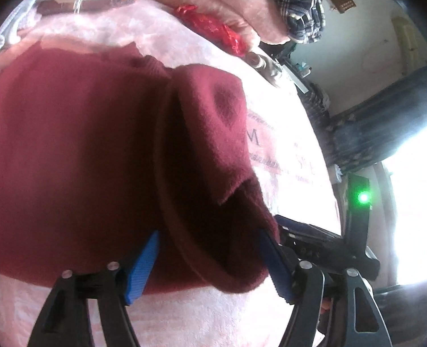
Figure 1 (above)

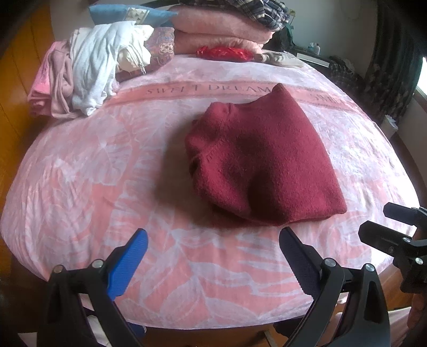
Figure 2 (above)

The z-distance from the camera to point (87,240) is 20.7 cm.
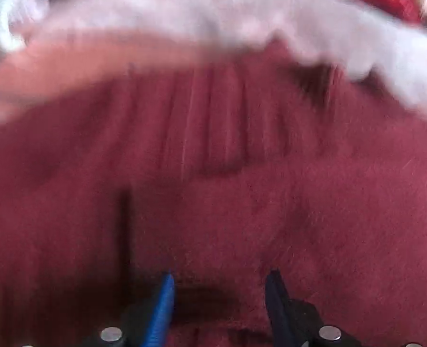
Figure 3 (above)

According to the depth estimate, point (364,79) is 23.8 cm from the camera.
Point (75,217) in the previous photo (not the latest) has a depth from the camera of 22.8 cm.
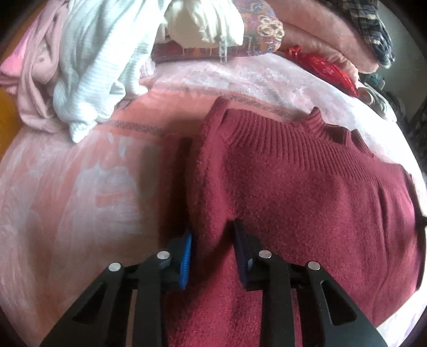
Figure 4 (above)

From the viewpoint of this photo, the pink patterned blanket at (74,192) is 14.3 cm away.
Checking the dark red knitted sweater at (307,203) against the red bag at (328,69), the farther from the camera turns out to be the red bag.
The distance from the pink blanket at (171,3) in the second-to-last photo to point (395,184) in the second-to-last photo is 31.5 cm.
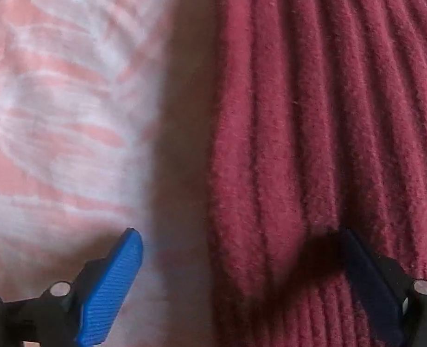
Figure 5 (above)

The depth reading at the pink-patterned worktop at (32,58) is 14.9 cm.
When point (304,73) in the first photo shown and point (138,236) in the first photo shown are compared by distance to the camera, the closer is point (138,236) in the first photo shown.
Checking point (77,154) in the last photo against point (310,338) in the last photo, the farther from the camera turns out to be point (77,154) in the last photo.
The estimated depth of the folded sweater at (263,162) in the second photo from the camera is 21.1 cm.
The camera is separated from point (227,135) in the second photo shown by 25.2 cm.
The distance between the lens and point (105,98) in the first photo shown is 14.5 cm.
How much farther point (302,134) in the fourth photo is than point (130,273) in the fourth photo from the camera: 10.6 cm.
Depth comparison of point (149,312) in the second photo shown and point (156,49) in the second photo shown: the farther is point (156,49) in the second photo shown.
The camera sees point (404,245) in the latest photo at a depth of 9.9 cm.
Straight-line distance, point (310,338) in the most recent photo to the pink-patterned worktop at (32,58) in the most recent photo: 21.8 cm.
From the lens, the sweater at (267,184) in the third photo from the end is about 16.5 cm away.
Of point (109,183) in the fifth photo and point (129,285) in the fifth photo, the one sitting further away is point (109,183) in the fifth photo.
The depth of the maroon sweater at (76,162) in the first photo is 11.4 cm.
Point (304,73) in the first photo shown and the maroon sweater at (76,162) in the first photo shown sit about 184.0 cm from each other.
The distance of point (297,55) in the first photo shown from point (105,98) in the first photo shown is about 194.3 cm.
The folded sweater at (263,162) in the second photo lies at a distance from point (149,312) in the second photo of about 25.9 cm.
